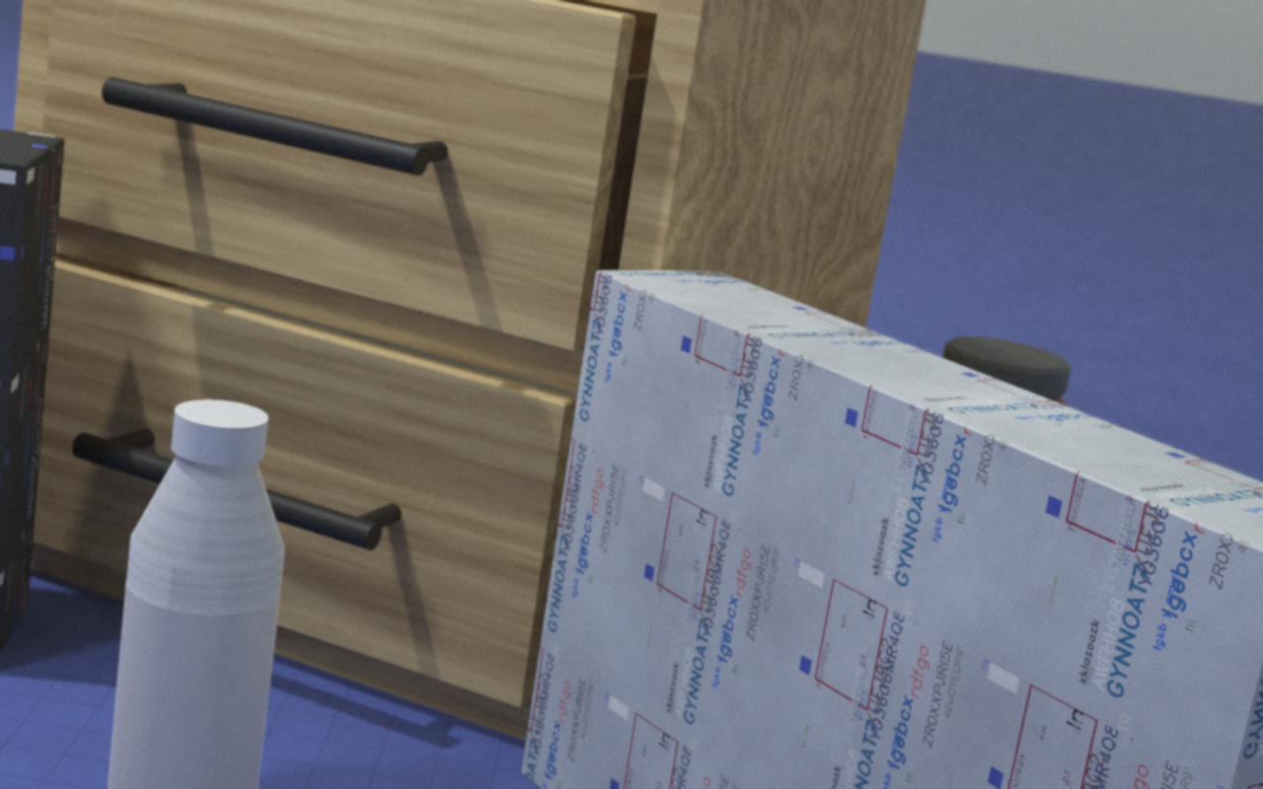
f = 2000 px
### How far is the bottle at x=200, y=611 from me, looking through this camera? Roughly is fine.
About 64 centimetres from the camera.

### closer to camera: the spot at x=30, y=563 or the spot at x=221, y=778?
Pretty sure it's the spot at x=221, y=778.

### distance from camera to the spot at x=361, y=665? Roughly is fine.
Looks like 83 centimetres.

